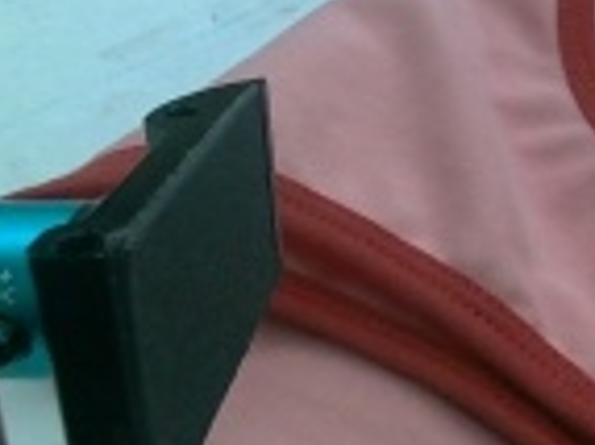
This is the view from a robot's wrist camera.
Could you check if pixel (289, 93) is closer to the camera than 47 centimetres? yes
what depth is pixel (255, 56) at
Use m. About 0.206 metres.
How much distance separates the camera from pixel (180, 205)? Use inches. Close to 3.3 inches.
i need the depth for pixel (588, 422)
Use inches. Approximately 5.6 inches.
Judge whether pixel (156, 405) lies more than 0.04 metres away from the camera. yes
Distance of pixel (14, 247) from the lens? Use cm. That's 8.6 centimetres.
